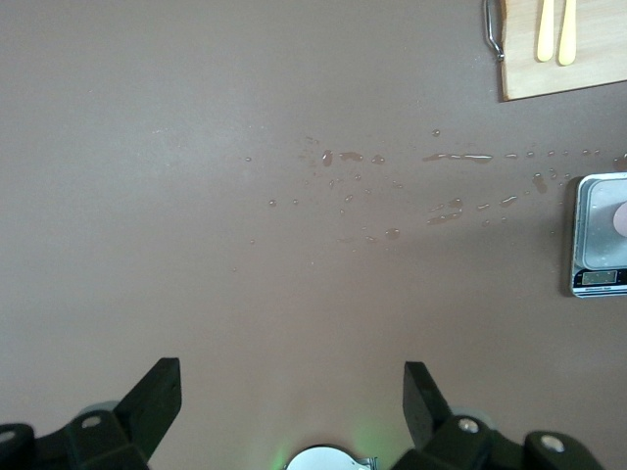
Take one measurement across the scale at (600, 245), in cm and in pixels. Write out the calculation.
Real size ~ 20.3 cm
Edges: (598, 174), (598, 296)
Size in pixels = 296 - 174 = 122 px
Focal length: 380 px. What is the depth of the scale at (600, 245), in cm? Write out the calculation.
Distance from the camera = focal length * real size / size in pixels = 380 * 20.3 / 122 = 63.2 cm
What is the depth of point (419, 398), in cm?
12.5
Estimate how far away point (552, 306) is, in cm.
65.7
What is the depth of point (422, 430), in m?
0.125
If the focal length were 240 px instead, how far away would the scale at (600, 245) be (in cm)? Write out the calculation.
Distance from the camera = focal length * real size / size in pixels = 240 * 20.3 / 122 = 39.9 cm
